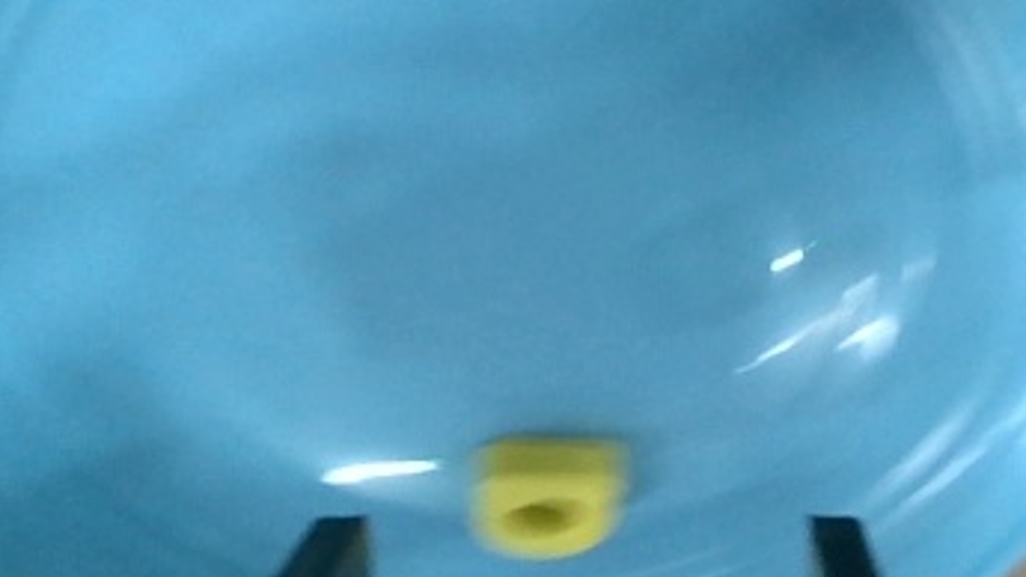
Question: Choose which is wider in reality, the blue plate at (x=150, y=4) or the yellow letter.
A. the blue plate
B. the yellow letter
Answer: A.

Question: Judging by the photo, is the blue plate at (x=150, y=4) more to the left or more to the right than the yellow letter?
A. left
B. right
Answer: A.

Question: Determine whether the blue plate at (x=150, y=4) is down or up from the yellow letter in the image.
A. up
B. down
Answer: A.

